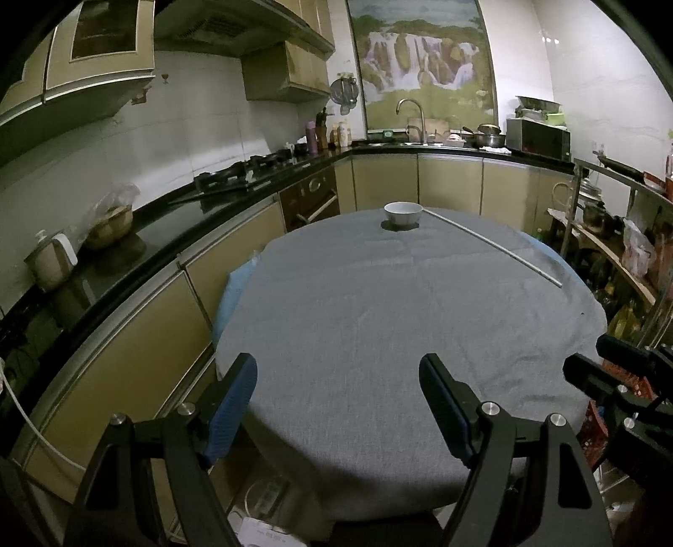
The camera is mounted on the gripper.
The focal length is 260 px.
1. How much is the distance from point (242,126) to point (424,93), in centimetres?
144.0 cm
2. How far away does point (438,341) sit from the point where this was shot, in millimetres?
368 mm
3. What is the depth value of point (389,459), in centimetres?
23.5 cm
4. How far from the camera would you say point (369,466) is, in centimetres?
23.2 cm
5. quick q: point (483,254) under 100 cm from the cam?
yes
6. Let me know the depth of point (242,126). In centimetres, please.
128.1 cm
